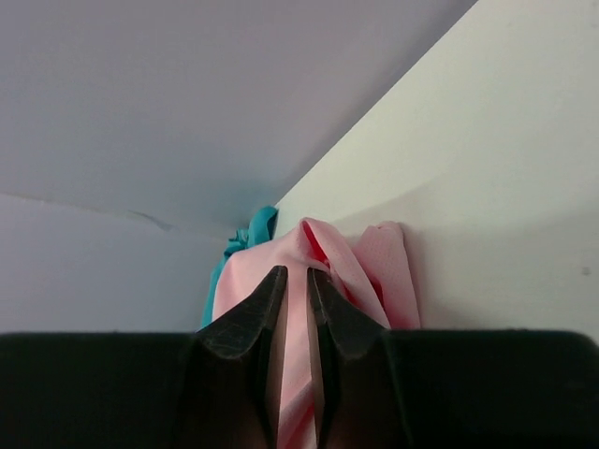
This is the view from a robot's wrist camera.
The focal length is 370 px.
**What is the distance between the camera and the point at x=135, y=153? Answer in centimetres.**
36.8 cm.

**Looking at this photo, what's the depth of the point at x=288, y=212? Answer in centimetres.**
34.0 cm.

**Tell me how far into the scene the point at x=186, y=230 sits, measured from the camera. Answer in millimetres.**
652 mm.

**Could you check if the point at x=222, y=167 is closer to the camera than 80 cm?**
Yes.

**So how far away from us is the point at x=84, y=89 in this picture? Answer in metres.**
0.265 m.

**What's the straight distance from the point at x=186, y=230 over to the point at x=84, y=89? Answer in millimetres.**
404 mm.

